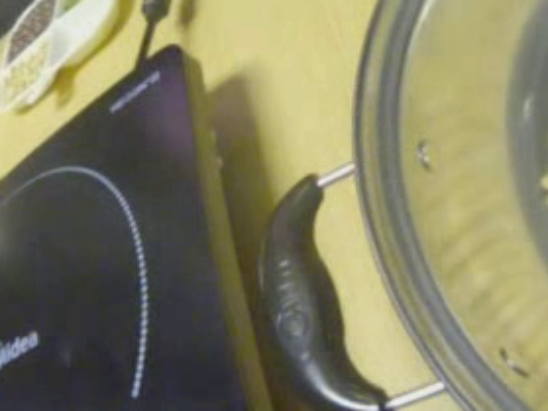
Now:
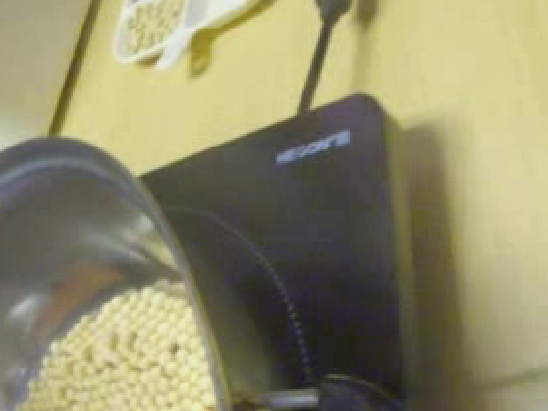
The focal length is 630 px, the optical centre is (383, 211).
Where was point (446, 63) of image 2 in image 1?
[249, 36]
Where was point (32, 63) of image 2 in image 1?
out of view
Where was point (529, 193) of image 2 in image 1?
[319, 103]
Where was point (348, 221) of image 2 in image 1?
[163, 134]
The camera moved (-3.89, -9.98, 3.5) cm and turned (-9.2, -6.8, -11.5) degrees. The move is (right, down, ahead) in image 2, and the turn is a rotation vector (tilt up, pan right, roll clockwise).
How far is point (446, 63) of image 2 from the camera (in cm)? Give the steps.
Match in image 1: (249, 36)
Lens distortion: too large to triangulate
Depth: about 30.0 cm
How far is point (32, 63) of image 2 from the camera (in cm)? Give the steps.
Match in image 1: out of view, so can't triangulate
Depth: about 46.5 cm
